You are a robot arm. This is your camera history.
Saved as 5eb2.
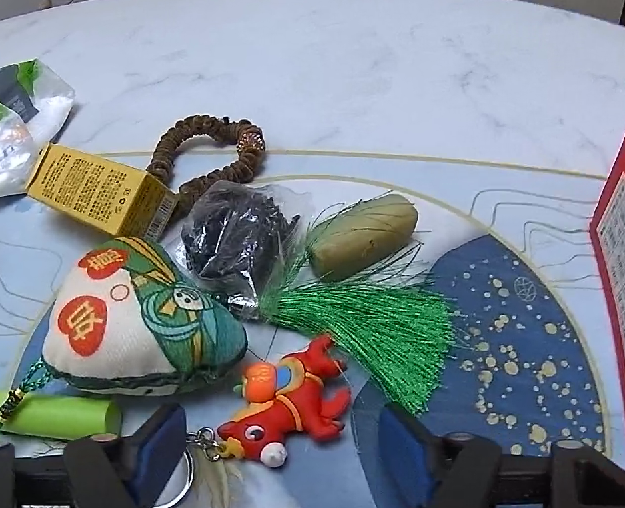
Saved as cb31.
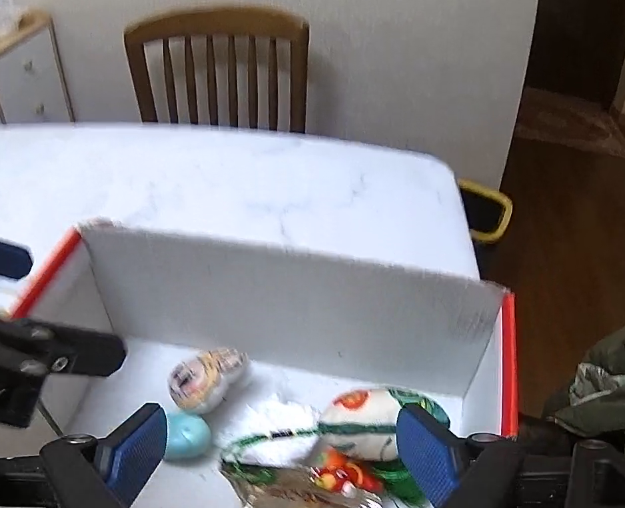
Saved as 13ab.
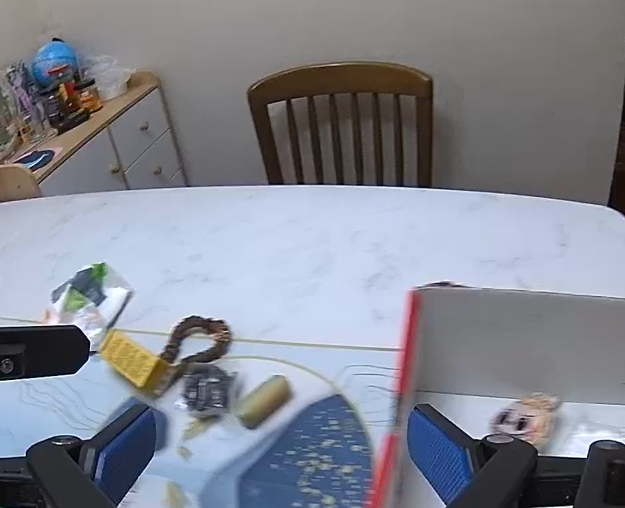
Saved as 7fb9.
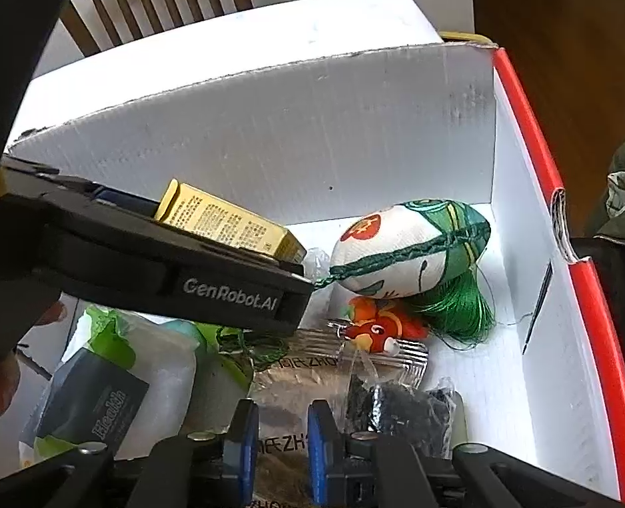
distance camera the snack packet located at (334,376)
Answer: Roughly 20 cm from the viewpoint.
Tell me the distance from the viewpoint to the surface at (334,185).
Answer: Somewhere near 28 cm.
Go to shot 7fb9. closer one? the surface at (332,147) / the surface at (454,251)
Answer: Going with the surface at (454,251).
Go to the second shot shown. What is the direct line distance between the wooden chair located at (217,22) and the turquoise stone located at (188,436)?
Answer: It comes to 102 cm.
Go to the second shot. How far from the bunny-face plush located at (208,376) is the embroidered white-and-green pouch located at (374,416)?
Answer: About 11 cm apart.
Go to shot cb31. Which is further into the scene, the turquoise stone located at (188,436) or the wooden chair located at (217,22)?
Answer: The wooden chair is the farther one.
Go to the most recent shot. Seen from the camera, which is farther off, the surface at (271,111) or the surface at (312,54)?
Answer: It's the surface at (312,54).
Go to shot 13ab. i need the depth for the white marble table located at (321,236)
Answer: Close to 60 cm.
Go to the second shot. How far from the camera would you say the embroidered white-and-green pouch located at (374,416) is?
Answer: Somewhere near 25 cm.
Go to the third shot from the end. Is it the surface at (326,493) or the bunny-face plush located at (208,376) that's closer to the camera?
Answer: That's the surface at (326,493).
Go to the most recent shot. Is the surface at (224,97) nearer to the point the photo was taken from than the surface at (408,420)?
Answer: no
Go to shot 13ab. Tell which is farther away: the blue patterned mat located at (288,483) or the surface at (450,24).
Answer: The surface at (450,24) is the more distant one.
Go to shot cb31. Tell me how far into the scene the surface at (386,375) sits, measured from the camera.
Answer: The surface at (386,375) sits about 33 cm away.
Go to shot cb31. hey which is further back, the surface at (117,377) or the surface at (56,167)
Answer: The surface at (56,167), it's more distant.
